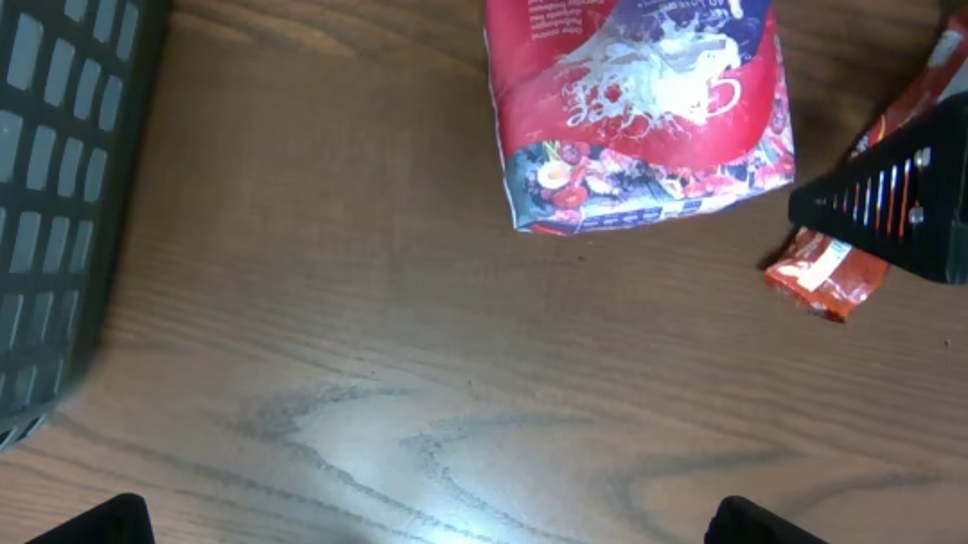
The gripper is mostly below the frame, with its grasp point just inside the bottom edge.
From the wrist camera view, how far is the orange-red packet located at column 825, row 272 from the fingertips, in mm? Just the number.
300
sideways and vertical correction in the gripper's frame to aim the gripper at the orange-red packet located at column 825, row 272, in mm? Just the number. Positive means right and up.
209, -36
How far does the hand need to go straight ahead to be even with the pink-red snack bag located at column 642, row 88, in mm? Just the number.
212
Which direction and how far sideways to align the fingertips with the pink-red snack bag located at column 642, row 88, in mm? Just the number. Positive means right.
99
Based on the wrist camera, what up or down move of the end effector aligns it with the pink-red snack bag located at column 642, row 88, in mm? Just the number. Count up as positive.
52
